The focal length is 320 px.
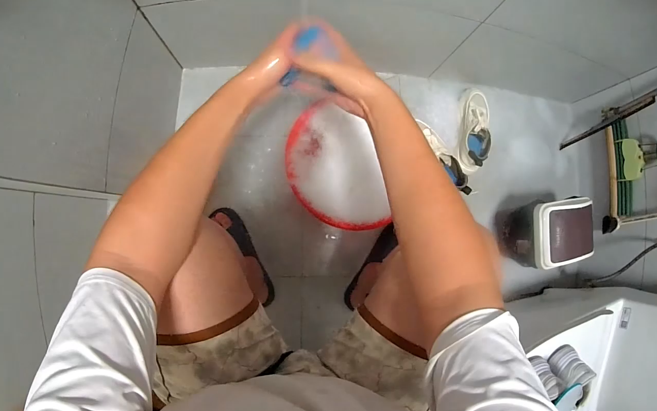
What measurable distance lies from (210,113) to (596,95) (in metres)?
1.240

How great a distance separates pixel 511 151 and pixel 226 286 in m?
0.973

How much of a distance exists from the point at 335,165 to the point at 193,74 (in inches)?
21.28

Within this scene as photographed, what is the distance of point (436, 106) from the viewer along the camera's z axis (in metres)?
0.925

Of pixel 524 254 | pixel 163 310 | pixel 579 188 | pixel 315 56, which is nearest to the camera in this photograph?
pixel 163 310

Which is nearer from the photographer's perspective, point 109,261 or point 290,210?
point 109,261

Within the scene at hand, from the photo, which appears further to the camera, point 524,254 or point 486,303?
point 524,254

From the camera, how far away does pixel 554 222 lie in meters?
0.675

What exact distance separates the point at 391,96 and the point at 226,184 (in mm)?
608

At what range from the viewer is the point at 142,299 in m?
0.261

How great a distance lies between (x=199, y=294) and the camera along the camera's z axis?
0.370 m

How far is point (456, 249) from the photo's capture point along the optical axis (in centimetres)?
31.6

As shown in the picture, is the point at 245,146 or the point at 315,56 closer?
the point at 315,56

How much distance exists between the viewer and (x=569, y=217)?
0.671 metres

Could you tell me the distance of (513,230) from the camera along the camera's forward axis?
82.1cm

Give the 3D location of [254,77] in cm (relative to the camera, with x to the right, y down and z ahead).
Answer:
(-9.2, -16.0, 36.8)

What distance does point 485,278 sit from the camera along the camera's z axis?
11.84 inches

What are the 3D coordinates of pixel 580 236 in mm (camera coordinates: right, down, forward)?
(694, 97, 669)

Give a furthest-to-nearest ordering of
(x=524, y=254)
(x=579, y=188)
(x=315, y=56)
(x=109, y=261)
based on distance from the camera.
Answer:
(x=579, y=188)
(x=524, y=254)
(x=315, y=56)
(x=109, y=261)

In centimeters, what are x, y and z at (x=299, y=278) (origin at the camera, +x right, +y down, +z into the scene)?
(-8.2, 20.8, 88.9)

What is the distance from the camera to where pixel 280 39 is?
39.9cm

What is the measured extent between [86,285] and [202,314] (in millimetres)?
172

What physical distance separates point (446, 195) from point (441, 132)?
2.196 feet
